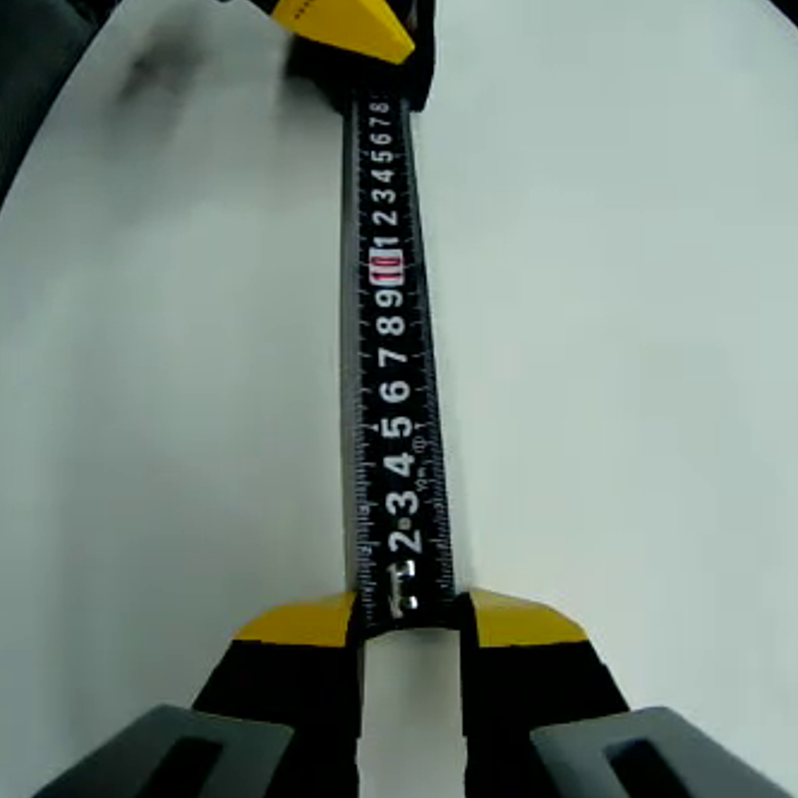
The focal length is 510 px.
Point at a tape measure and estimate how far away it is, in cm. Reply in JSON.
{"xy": [406, 576], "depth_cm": 11.5}
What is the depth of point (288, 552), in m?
0.130
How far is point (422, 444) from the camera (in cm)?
13.1
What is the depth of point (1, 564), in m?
0.125
